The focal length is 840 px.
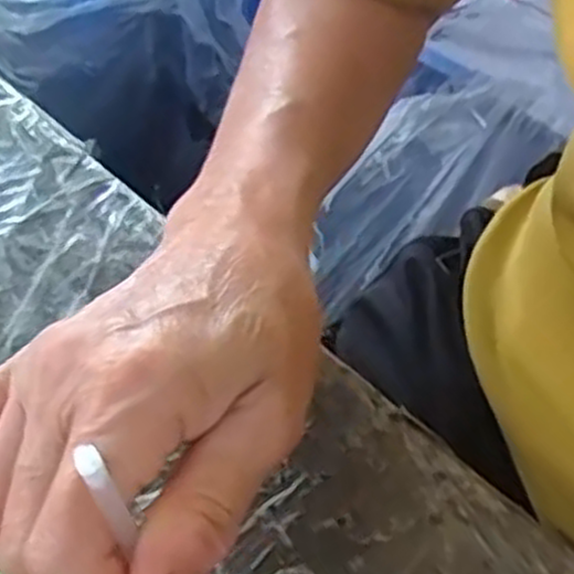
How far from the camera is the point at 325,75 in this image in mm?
305

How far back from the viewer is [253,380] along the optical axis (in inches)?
8.36

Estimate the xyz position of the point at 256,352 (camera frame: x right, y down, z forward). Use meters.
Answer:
(-0.008, 0.016, 0.213)

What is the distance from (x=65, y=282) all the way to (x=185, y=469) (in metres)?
0.140

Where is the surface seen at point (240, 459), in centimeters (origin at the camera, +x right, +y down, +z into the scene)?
(-1.2, 4.1, 20.9)

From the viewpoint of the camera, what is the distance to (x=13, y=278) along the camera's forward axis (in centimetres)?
32.5

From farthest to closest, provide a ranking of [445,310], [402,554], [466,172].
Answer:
[466,172], [445,310], [402,554]

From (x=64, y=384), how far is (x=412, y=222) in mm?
528

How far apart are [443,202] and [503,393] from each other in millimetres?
366

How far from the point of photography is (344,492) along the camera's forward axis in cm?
28.2

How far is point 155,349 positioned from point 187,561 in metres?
0.047

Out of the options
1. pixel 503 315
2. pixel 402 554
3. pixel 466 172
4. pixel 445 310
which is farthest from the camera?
pixel 466 172

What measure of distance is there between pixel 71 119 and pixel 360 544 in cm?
63.5

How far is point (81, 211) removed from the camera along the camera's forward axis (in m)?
0.345

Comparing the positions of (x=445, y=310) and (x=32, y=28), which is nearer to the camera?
(x=445, y=310)

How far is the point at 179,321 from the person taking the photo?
20.9 cm

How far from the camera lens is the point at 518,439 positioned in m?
0.342

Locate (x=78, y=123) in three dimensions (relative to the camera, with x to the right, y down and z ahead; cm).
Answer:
(-20.9, -16.4, 82.5)

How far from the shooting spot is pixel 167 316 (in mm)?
211

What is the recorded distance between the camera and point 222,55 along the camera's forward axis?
0.825 metres

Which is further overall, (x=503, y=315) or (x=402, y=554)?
(x=503, y=315)

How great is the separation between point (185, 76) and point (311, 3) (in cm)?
59.1

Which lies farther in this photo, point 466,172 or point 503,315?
point 466,172
